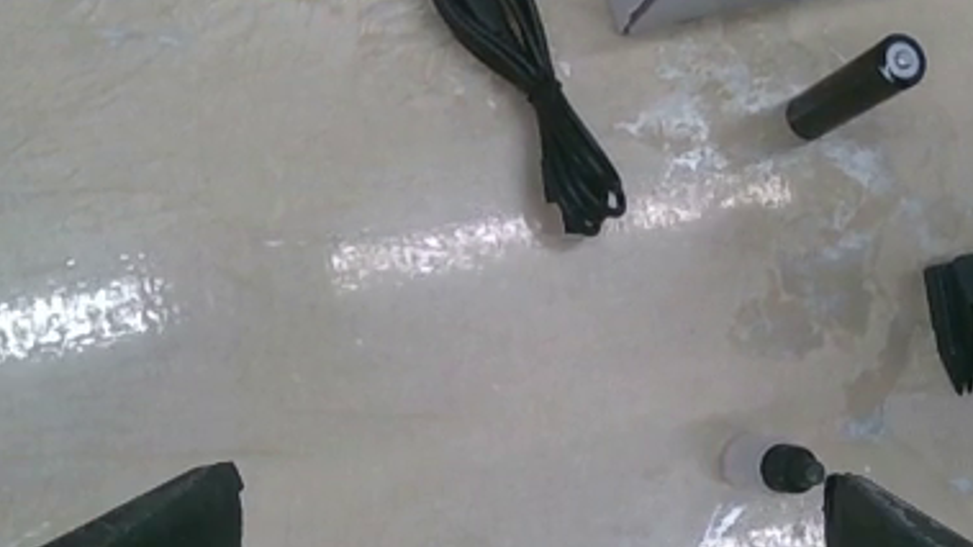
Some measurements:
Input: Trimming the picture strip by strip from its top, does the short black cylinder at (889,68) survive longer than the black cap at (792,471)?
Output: no
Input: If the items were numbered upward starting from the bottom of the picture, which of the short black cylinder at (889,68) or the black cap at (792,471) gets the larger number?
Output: the short black cylinder
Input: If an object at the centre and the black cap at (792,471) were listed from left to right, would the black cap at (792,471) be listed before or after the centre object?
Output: after
